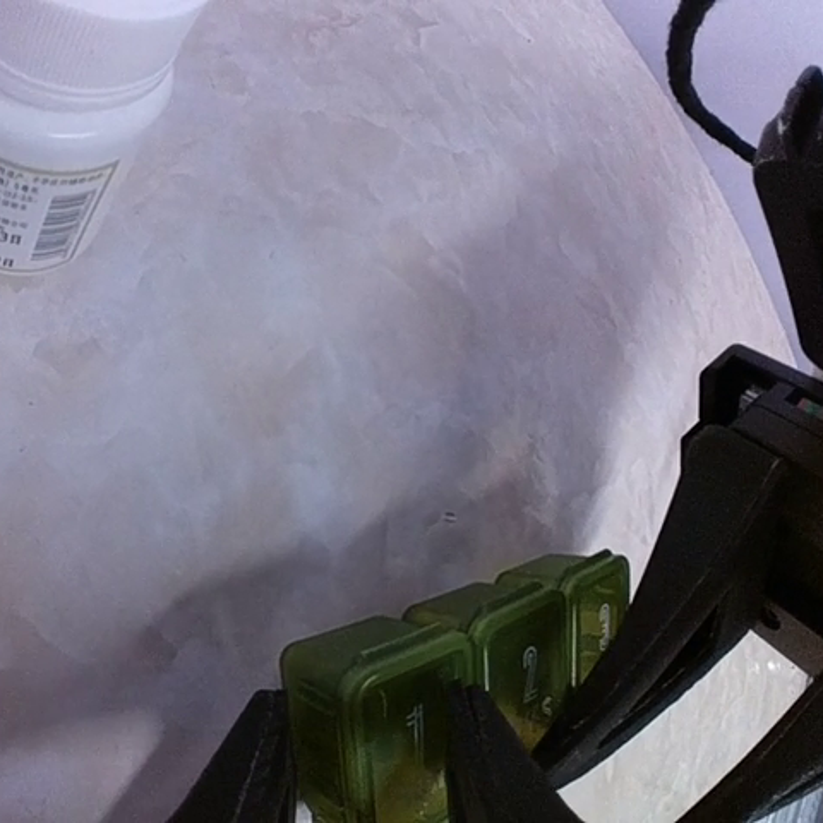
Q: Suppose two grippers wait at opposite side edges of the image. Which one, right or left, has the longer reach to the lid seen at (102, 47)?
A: Right.
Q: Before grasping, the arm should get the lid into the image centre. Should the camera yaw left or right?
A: Left.
